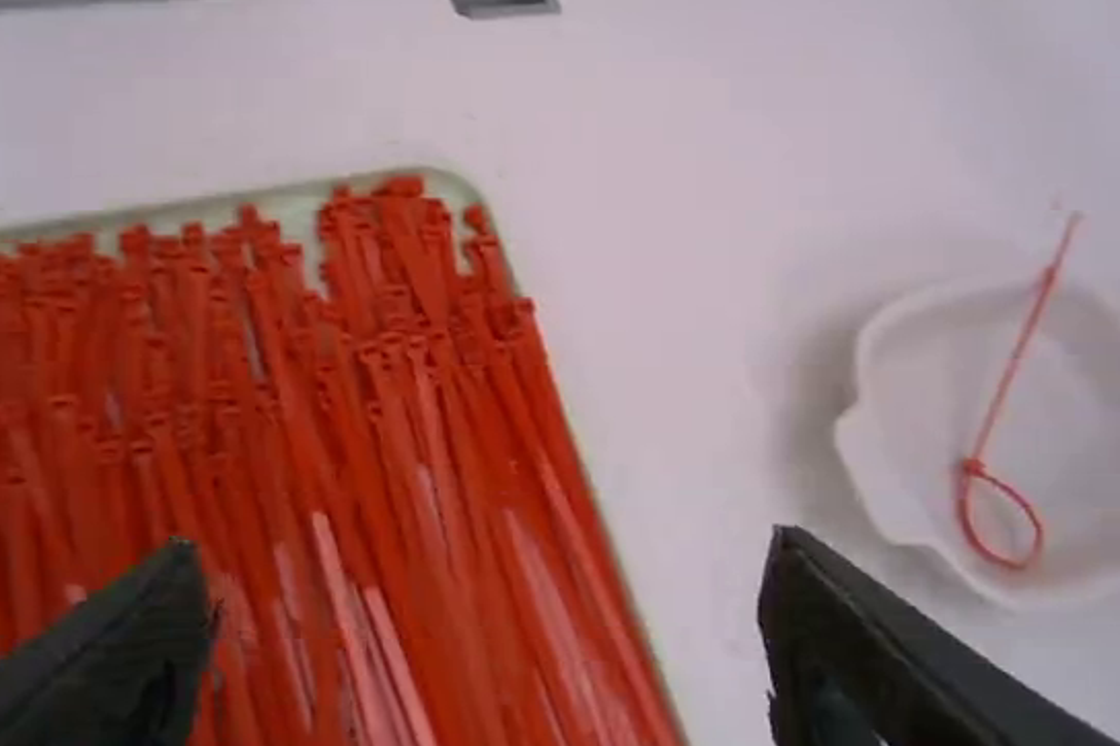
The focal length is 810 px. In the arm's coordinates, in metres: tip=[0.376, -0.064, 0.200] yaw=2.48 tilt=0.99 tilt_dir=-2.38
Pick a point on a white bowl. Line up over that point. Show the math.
White bowl: pixel (933, 349)
Spot straight below the gripper: (353, 686)
Offset right in the image ≈ 0.294 m
Offset up in the image ≈ 0.162 m
Image right, in the arm's axes = (cos(yaw), sin(yaw)) = (cos(2.48), sin(2.48)) = (-0.789, 0.614)
Image up, in the arm's axes = (-sin(yaw), cos(yaw)) = (-0.614, -0.789)
Move = offset right × image right + offset up × image up = 0.294 × (-0.789, 0.614) + 0.162 × (-0.614, -0.789) = (-0.331, 0.053) m
Target = tip + move = (0.376, -0.064) + (-0.331, 0.053) = (0.045, -0.011) m
Distance to move = √((-0.331)² + 0.053²) = 0.335 m
Lined up already (within 0.02 m)? 0.335 ≥ 0.02, so no
